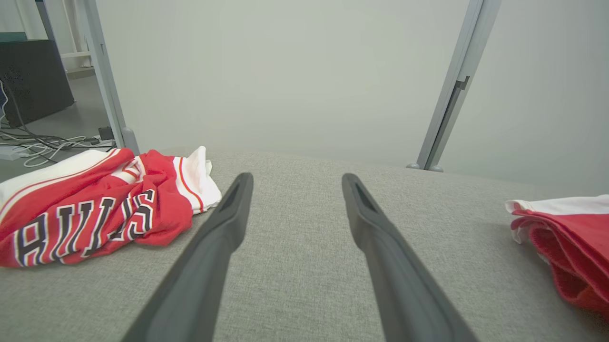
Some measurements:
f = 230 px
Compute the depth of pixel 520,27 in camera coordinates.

About 0.500m

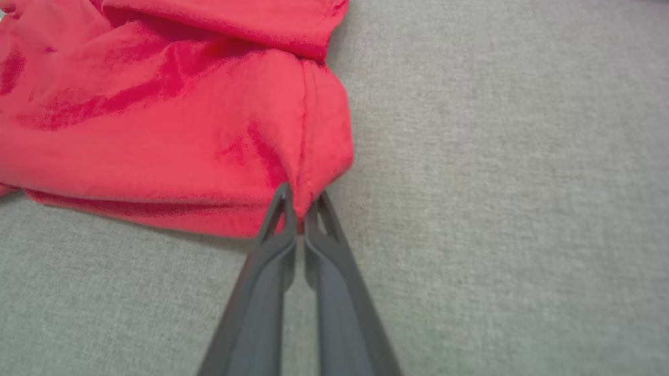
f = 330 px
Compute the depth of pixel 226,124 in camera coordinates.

About 0.161m

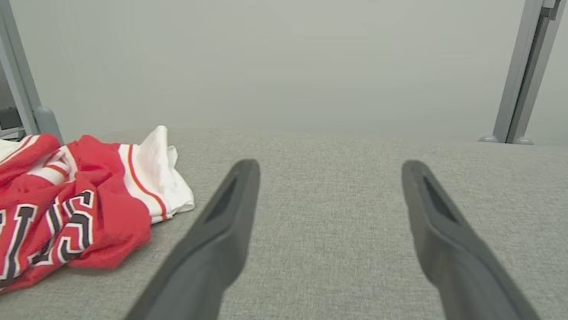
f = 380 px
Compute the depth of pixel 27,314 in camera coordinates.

About 0.247m

